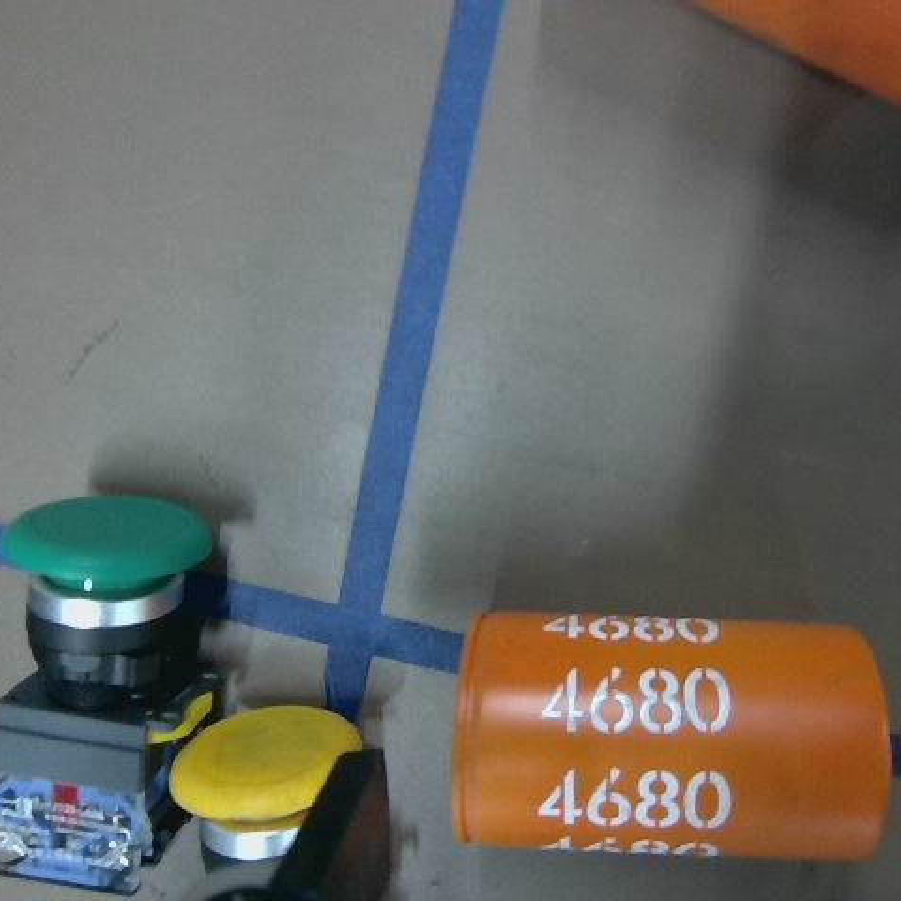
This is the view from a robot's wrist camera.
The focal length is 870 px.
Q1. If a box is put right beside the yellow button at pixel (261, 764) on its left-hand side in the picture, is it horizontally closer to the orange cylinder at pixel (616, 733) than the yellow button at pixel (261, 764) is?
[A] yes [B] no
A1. B

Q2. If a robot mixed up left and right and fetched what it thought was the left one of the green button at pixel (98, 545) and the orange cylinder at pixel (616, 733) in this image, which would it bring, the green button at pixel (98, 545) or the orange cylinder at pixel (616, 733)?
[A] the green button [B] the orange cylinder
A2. B

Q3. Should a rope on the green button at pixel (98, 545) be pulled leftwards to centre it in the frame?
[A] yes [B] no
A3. B

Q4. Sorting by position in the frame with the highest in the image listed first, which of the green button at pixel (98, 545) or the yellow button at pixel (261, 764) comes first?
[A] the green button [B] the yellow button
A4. A

